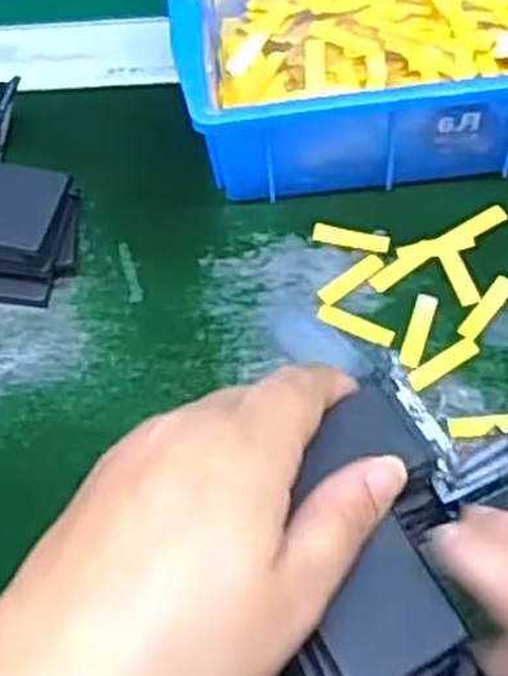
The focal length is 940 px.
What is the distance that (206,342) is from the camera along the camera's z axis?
0.358 m

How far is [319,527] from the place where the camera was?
25.0 centimetres

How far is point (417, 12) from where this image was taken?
1.262 feet

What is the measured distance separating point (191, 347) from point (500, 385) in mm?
115

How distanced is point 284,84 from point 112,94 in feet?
0.267

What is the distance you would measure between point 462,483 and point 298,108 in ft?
0.469

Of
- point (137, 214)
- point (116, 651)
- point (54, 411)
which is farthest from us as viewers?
point (137, 214)

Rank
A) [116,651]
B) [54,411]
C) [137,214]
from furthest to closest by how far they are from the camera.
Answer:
1. [137,214]
2. [54,411]
3. [116,651]

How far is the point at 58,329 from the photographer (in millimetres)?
364

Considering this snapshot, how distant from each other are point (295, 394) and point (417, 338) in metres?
0.102

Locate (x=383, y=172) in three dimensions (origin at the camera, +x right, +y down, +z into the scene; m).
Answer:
(0.051, -0.066, 0.370)

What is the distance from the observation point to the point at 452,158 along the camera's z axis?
0.367 m

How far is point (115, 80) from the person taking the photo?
41.7 cm

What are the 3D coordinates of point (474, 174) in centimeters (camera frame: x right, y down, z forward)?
(9.0, -6.7, 37.9)

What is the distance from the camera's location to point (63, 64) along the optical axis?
42.2cm

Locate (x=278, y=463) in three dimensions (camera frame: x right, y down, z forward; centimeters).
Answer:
(0.6, 3.2, 24.5)

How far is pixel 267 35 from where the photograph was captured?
392 mm

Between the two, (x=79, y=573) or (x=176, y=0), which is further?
(x=176, y=0)

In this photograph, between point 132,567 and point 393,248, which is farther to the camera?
point 393,248

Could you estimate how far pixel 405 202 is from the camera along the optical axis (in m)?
0.378

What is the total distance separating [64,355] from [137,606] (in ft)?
0.504

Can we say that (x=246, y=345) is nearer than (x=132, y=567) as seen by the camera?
No

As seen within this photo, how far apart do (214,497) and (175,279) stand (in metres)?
0.154
